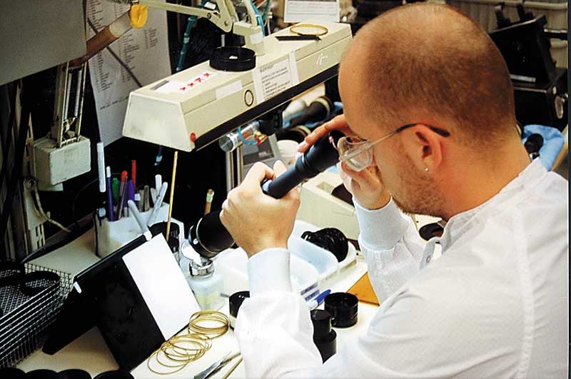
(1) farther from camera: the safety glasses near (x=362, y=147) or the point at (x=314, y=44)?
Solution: It would be the point at (x=314, y=44).
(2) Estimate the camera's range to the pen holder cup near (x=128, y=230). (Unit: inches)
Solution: Its depth is about 74.0 inches.
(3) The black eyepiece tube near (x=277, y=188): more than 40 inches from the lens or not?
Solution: Yes
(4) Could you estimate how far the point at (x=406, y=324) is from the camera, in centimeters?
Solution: About 138.1 centimeters from the camera.
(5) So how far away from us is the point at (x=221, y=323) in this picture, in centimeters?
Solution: 183.6 centimeters or so.
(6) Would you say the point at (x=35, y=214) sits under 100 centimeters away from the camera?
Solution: No
